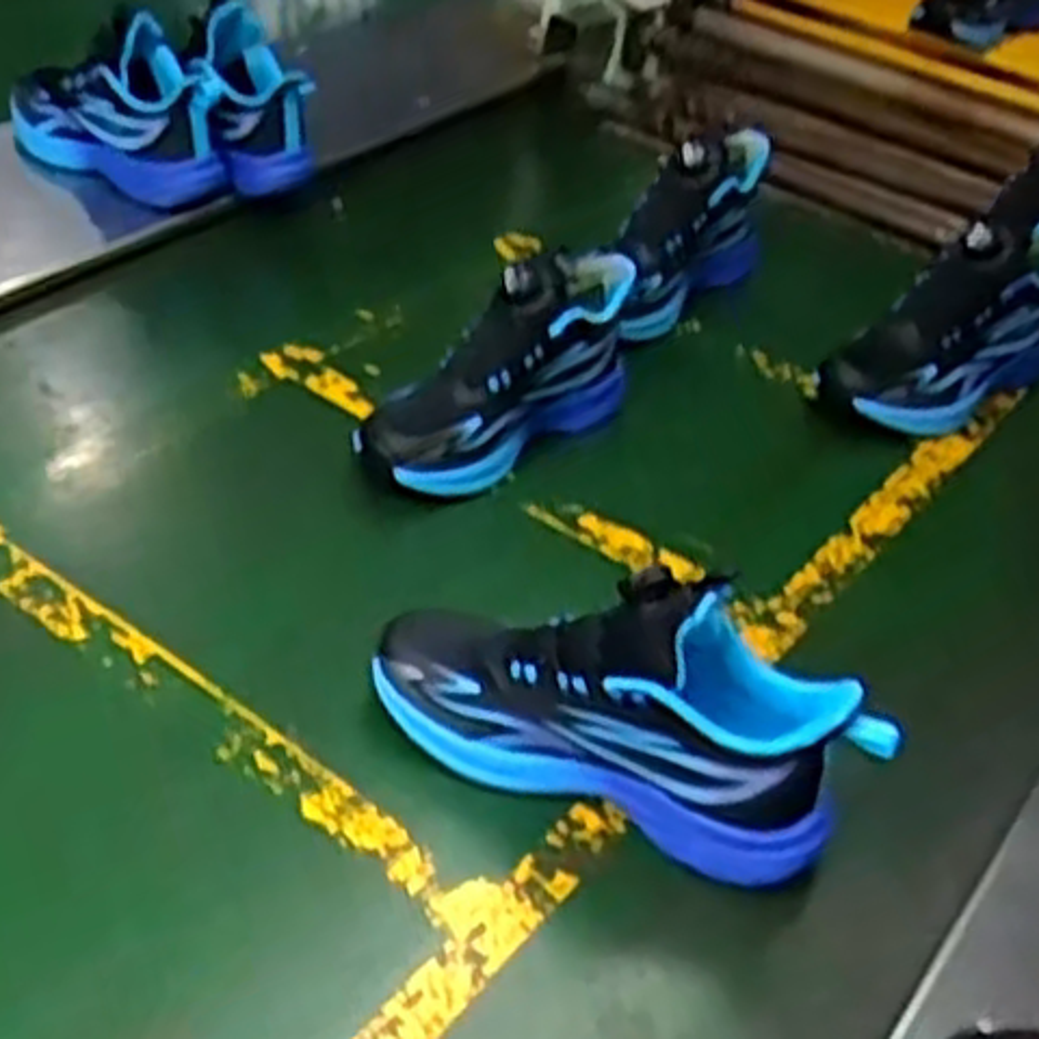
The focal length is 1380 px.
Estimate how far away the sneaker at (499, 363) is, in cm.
101.1
